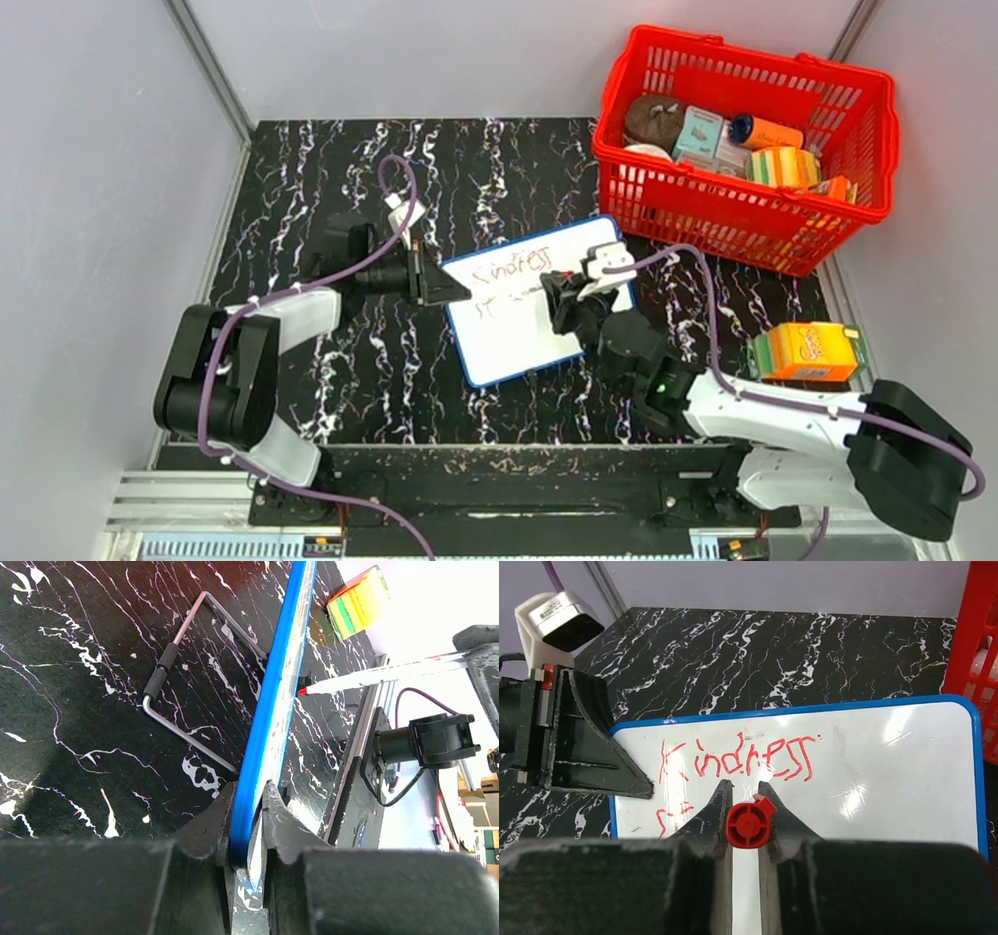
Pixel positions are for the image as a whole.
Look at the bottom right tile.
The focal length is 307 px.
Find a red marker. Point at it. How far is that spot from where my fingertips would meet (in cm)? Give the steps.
Where the fingertips would meet: pixel (747, 790), depth ≈ 14.9 cm
Red marker: pixel (750, 824), depth ≈ 9.0 cm
Ahead = object depth - fingertip depth = 9.0 - 14.9 = -5.9 cm
Right of the fingertips ≈ 0.1 cm
Down from the fingertips ≈ 0.2 cm
Total distance = √(ahead² + right² + down²) = √((-5.9)² + 0.1² + 0.2²) = 5.9 cm
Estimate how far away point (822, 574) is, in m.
0.55
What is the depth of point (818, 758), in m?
0.24
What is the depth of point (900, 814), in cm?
22.5
